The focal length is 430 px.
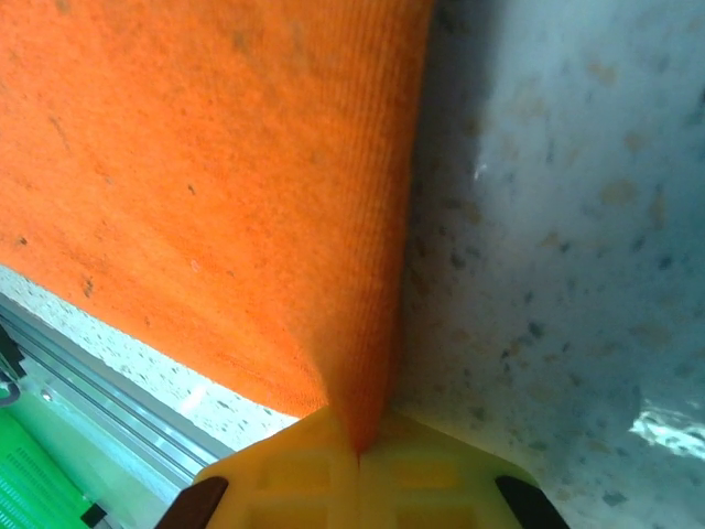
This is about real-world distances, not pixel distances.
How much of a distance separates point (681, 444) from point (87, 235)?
0.134 m

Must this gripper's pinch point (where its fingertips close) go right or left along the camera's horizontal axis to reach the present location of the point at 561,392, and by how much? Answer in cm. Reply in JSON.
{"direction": "right", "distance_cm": 2.9}

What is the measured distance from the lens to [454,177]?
2.12 inches

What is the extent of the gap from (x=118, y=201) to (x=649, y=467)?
11.1 cm

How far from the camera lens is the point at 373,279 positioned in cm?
6.4

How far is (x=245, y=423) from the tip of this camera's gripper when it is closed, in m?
0.059

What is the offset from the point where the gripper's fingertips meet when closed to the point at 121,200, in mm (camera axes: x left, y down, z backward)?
(53, -50, -2)

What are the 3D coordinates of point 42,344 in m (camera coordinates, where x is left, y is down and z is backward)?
(0.179, 0.043, -0.245)

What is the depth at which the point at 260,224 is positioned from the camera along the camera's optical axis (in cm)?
7.3

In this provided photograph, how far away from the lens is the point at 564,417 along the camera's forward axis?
0.065 meters

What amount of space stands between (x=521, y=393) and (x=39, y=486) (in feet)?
2.527

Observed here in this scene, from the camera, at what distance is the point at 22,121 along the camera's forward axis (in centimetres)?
10.0

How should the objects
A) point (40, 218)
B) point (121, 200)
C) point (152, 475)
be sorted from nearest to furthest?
point (121, 200) < point (40, 218) < point (152, 475)

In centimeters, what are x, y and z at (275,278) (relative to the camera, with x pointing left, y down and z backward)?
(1.4, 0.2, -7.8)

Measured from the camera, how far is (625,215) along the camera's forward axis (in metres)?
0.045

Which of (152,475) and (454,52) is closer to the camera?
(454,52)

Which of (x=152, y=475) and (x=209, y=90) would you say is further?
(x=152, y=475)

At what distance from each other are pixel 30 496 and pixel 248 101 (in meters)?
0.775

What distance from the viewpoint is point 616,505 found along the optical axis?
0.069m

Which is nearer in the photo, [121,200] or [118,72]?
[118,72]

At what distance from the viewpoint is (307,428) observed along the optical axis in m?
0.079

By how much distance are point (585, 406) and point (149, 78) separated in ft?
0.276

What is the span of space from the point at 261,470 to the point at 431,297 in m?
0.037

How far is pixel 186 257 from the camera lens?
92 millimetres

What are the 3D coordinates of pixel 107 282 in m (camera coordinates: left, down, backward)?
(0.073, 0.004, -0.126)

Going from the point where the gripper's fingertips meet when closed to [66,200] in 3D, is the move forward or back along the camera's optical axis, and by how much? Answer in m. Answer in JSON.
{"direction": "forward", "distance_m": 0.018}

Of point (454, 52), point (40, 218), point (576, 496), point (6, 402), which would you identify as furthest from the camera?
point (6, 402)
